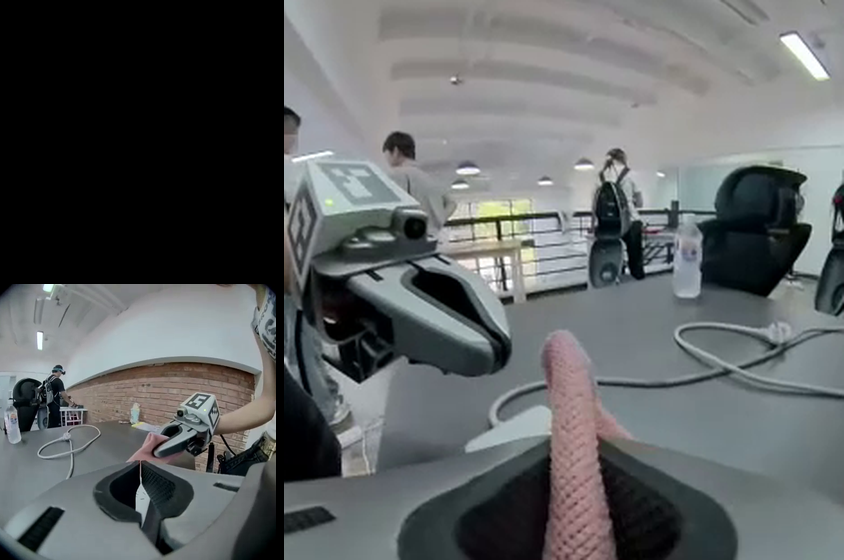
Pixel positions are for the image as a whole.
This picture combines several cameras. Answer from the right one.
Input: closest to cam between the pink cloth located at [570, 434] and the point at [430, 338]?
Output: the pink cloth located at [570, 434]
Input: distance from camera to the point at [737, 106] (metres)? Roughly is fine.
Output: 4.23 m
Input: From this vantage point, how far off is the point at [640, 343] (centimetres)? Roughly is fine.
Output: 42 cm
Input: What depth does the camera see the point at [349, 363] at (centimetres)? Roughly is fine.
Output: 17 cm
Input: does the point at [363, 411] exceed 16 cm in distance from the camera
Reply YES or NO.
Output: YES
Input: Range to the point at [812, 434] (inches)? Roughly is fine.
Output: 7 in
